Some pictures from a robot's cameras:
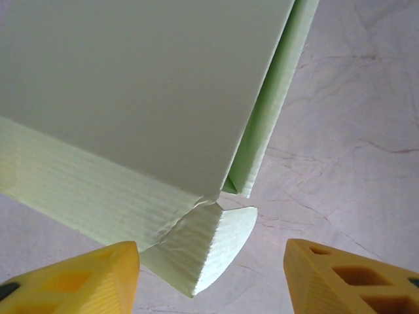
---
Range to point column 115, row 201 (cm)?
Approx. 10.8 centimeters
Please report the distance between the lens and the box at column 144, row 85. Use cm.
Approx. 10.6 centimeters
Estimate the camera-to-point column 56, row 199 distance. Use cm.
Approx. 12.1 centimeters
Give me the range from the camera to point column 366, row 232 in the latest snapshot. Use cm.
Approx. 15.2 centimeters
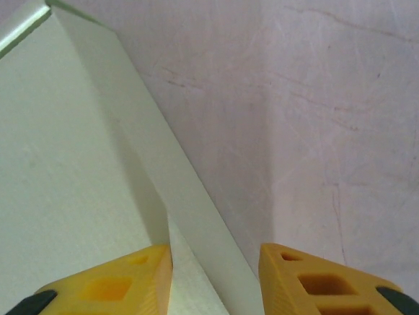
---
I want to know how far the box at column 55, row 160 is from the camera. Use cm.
Approx. 9.9 centimeters
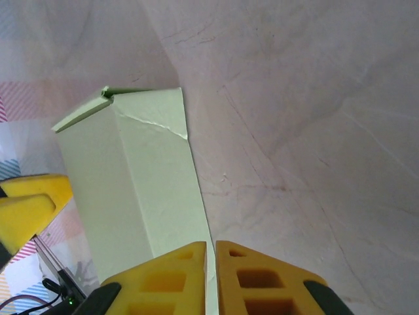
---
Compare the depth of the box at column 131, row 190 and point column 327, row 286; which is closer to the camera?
Point column 327, row 286
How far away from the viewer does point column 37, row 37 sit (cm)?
Approx. 29.8 centimeters
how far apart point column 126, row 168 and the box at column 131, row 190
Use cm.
Approx. 1.3 centimeters
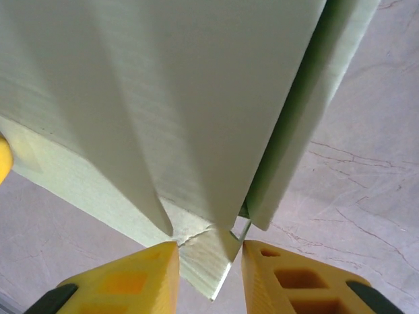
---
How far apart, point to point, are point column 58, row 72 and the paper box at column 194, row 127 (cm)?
Approx. 5.2 centimeters
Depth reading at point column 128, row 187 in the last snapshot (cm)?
Approx. 9.6 centimeters
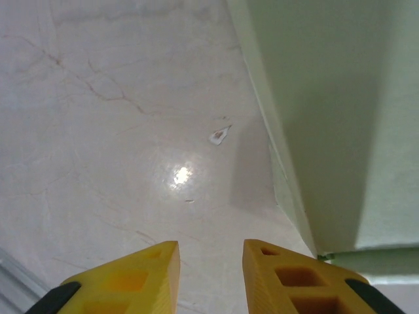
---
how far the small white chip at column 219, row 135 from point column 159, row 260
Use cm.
Approx. 5.6 centimeters
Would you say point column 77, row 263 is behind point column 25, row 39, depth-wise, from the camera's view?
Yep
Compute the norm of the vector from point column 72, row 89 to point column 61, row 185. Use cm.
Approx. 5.8 centimeters
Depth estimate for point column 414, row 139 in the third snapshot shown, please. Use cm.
Approx. 8.2 centimeters
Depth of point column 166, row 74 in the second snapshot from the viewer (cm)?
Approx. 12.5 centimeters
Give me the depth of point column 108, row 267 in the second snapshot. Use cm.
Approx. 7.5 centimeters
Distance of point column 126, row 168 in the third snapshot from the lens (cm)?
Approx. 13.3 centimeters
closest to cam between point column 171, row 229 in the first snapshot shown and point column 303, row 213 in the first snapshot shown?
Point column 171, row 229 in the first snapshot shown
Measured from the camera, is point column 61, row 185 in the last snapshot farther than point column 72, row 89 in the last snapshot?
Yep
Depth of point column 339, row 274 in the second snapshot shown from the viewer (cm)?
Approx. 6.9 centimeters
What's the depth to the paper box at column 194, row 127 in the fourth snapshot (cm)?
Approx. 8.0 centimeters
